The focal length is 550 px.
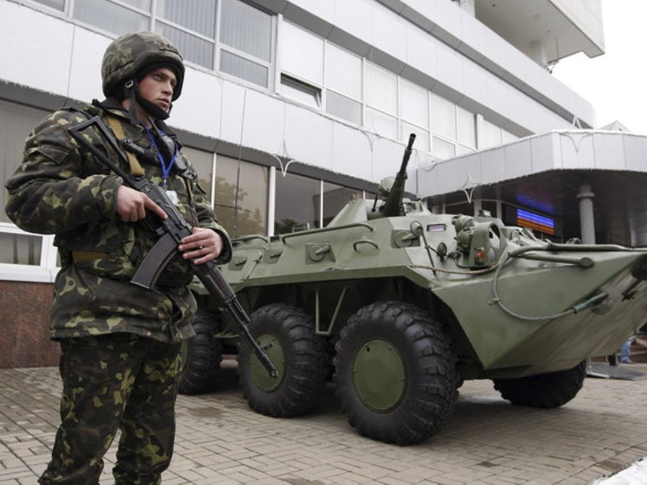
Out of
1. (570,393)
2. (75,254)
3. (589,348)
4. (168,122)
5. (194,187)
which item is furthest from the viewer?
(168,122)

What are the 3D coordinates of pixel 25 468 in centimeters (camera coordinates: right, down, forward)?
(-180, 136, 337)

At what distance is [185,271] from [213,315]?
14.9 ft

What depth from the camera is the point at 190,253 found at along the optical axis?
202 centimetres

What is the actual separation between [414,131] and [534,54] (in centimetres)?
1084

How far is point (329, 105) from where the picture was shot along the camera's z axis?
12.1 meters

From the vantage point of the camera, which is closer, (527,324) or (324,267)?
(527,324)

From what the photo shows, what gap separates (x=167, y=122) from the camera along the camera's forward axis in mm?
8935

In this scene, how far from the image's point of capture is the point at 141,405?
6.86 feet

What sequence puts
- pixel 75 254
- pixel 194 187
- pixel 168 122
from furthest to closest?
pixel 168 122, pixel 194 187, pixel 75 254

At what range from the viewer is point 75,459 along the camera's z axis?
1.81m

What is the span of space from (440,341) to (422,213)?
5.75 ft

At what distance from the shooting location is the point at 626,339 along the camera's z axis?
494cm

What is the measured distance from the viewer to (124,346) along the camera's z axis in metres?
1.93

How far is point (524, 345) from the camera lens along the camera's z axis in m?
3.84

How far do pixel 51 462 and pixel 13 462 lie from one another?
2.02 m

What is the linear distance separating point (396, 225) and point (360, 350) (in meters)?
1.16

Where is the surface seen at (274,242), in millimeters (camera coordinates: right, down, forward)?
(-534, 4, 6022)

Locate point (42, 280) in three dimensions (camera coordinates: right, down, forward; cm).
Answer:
(-389, 53, 771)

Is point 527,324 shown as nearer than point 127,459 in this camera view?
No

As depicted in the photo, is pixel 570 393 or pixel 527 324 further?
pixel 570 393

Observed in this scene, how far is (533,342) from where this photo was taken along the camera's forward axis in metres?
3.87

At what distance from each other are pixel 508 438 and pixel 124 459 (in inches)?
135
